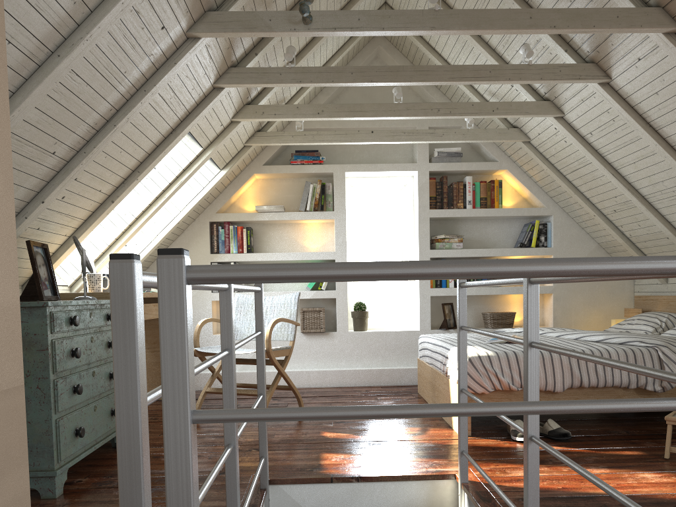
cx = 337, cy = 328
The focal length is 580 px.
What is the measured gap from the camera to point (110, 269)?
73cm

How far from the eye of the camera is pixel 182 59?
250cm

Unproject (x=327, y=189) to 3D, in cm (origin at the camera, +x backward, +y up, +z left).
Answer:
(-482, 116, 9)

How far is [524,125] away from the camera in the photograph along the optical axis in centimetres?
419

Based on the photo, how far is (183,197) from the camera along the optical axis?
4290 mm

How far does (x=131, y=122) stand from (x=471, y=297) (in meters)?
3.28

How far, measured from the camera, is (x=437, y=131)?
4.26 m

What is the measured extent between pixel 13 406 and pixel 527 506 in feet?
4.51

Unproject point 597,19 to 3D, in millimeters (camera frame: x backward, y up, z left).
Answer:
(-2474, 1319, -1107)

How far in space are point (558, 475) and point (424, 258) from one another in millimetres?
2729

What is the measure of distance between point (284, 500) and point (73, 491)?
850 millimetres

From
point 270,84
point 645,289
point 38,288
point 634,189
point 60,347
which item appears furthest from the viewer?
point 645,289

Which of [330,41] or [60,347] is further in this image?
[330,41]

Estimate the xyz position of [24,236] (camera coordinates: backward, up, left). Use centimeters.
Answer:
(-271, 43, 146)

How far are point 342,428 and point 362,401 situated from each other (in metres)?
0.86

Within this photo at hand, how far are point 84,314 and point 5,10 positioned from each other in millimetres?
1244

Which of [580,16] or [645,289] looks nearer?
[580,16]

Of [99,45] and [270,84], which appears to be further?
[270,84]

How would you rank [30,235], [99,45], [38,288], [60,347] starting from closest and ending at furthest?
[99,45] < [60,347] < [38,288] < [30,235]

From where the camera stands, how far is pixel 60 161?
2449 millimetres

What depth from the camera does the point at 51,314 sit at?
2241 millimetres

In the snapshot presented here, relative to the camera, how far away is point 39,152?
7.46 ft

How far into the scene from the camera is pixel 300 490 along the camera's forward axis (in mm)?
2449
